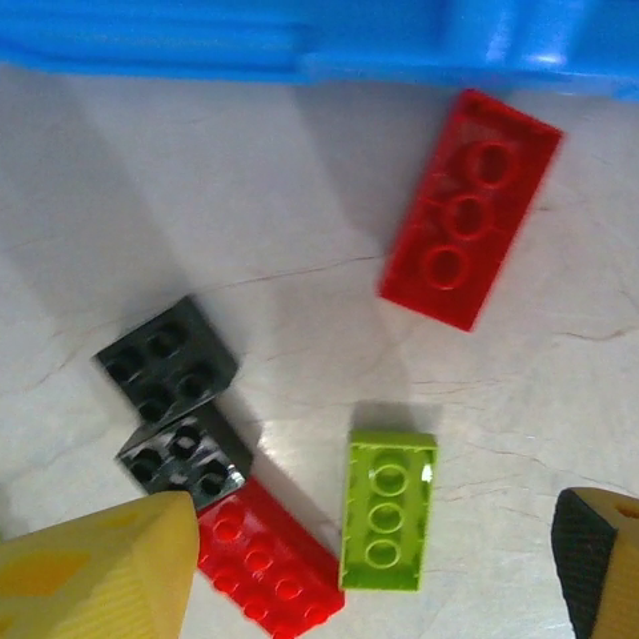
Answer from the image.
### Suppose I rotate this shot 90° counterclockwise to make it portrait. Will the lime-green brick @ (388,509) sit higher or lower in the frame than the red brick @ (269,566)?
higher

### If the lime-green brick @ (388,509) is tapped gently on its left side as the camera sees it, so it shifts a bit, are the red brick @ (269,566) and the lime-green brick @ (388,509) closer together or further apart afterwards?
further apart

